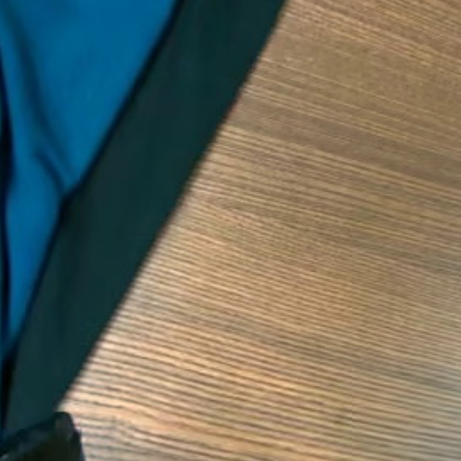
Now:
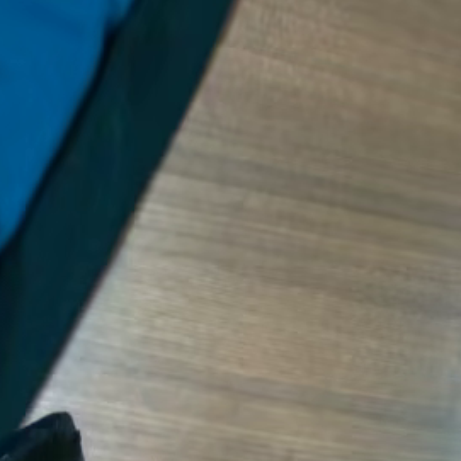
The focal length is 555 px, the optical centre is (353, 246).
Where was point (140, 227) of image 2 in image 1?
[206, 177]
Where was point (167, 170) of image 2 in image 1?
[235, 121]
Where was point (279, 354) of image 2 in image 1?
[336, 314]
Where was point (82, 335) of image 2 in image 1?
[146, 281]
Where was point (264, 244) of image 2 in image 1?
[326, 202]
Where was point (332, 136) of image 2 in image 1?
[398, 99]
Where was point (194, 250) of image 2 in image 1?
[258, 204]
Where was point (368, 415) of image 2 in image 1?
[419, 380]
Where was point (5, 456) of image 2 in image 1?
on the gripper
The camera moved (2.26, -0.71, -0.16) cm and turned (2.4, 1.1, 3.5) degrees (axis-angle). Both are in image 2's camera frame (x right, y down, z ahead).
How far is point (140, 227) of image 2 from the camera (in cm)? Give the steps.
Same point in image 1: (206, 177)
Lens distortion: small
Corrected for the turn = (206, 177) rotated by (-2.4, -1.1, -3.5) degrees = (192, 210)
Parallax in x = 192 − 140 = 52 px
Pixels from centre = 192 − 353 = -161 px
Depth = (focal length × move right − pixels from centre × move ahead) ÷ parallax = (555 × 2.26 − (-161) × (-0.16)) ÷ 52 = (1254.3 − 25.76) ÷ 52 = 1228.54 ÷ 52 = 23.6 cm
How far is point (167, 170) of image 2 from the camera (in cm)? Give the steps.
Same point in image 1: (235, 121)
Lens distortion: small
Corrected for the turn = (235, 121) rotated by (-2.4, -1.1, -3.5) degrees = (218, 152)
Parallax in x = 218 − 167 = 51 px
Pixels from centre = 218 − 353 = -135 px
Depth = (focal length × move right − pixels from centre × move ahead) ÷ parallax = (555 × 2.26 − (-135) × (-0.16)) ÷ 51 = (1254.3 − 21.6) ÷ 51 = 1232.7 ÷ 51 = 24.2 cm
